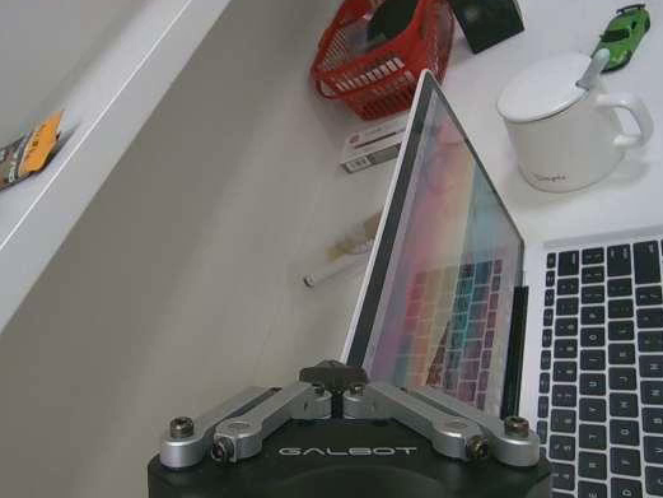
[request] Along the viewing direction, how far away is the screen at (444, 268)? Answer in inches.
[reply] Roughly 12.7 inches from the viewpoint.
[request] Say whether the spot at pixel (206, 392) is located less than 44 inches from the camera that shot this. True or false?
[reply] True.
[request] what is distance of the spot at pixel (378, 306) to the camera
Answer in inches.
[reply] 9.8 inches, roughly.
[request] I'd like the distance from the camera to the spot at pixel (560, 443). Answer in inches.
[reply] Its depth is about 13.6 inches.
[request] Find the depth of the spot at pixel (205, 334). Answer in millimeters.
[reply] About 546 millimeters from the camera.
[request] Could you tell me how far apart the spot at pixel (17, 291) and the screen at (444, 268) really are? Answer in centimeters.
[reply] It comes to 23.6 centimeters.
